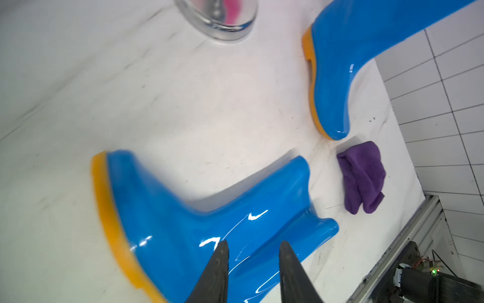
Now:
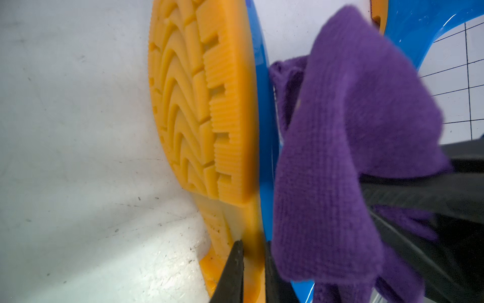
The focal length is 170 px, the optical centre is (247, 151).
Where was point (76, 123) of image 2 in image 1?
[63, 238]
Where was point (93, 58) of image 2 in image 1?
[67, 200]
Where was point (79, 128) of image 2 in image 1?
[65, 240]
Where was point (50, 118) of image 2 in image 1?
[50, 240]
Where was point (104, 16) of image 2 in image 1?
[70, 175]
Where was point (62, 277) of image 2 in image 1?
out of view
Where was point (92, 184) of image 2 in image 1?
[77, 268]
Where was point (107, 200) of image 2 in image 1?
[86, 275]
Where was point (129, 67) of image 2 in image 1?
[88, 196]
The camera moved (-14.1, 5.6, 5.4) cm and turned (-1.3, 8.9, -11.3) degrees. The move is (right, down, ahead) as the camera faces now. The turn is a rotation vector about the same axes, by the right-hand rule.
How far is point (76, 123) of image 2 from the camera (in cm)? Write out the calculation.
In image 1: (63, 238)
Lens distortion: small, but non-square pixels can throw off triangulation
Depth ≈ 9.7 cm
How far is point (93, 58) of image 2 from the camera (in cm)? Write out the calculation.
In image 1: (67, 200)
Lens distortion: small, but non-square pixels can throw off triangulation
Depth ≈ 10.1 cm
